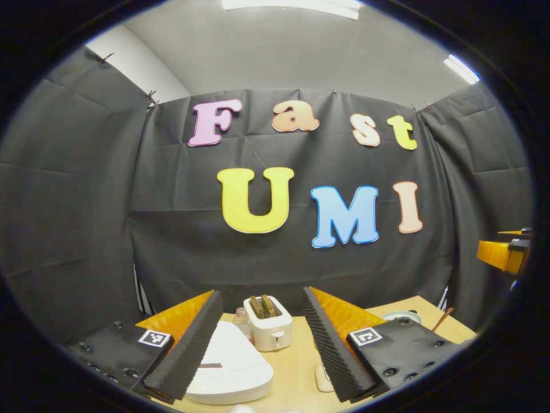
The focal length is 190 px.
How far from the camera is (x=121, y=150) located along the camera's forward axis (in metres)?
0.698

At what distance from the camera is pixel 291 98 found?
0.969 m

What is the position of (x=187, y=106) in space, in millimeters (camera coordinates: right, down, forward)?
(-546, -739, 916)

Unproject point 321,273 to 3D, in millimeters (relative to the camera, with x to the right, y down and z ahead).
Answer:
(231, 371, 822)

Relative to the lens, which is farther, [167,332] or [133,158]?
[133,158]

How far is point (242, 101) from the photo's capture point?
95.1cm

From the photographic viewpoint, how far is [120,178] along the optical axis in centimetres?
70.7

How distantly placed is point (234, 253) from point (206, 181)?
1.400ft

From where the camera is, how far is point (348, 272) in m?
0.820

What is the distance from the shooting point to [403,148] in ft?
3.049

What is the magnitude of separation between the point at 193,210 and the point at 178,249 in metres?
0.244

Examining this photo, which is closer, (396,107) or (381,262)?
(381,262)

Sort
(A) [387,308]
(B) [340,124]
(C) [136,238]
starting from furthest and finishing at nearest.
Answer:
(B) [340,124] > (C) [136,238] > (A) [387,308]

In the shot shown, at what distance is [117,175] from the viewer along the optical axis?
684mm

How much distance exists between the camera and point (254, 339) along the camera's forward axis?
0.471 m

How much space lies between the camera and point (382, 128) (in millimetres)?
944

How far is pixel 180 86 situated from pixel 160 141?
7.006 ft

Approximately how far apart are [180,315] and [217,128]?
1.060m

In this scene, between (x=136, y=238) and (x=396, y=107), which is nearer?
(x=136, y=238)

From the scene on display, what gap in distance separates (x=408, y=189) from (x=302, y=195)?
0.650 meters

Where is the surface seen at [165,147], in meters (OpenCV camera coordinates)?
(-0.625, -0.393, 0.874)

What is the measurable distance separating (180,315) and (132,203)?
102.2cm

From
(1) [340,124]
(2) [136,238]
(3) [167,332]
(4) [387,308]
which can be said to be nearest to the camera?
(3) [167,332]
